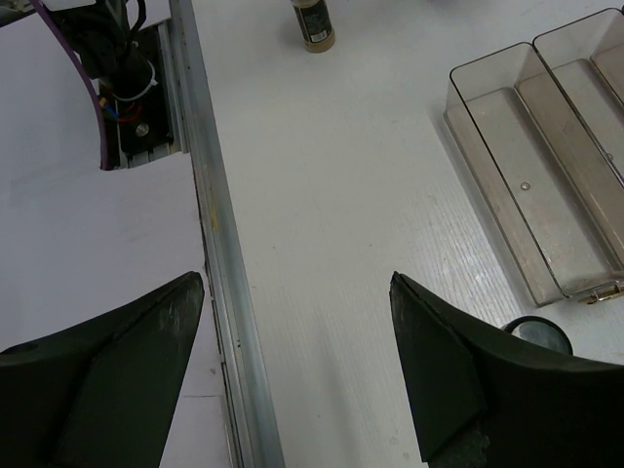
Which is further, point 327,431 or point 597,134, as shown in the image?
point 597,134

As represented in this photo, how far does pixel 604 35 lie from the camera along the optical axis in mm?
365

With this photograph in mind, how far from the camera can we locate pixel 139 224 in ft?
1.474

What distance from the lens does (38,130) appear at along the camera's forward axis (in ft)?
1.776

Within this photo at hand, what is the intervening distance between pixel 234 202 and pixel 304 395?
0.220 meters

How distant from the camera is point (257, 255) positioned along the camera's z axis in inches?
16.06

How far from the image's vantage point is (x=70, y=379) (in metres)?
0.068

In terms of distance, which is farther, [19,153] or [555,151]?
[19,153]

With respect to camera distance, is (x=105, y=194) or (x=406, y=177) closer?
(x=406, y=177)

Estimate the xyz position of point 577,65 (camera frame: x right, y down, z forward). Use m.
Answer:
(0.276, -0.181, 0.393)

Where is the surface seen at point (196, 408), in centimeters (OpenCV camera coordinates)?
(-11.2, 16.2, 36.6)

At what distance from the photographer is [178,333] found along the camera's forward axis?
0.403ft

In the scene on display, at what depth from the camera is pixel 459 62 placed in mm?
426

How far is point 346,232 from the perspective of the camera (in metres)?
0.394

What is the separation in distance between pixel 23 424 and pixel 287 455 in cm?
32.8

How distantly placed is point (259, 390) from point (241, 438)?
4.5 centimetres

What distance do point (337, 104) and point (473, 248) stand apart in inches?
8.77

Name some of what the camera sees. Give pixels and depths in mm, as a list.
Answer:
- black-capped bottle (538, 334): 235 mm
- dark bottle (314, 23): 437 mm
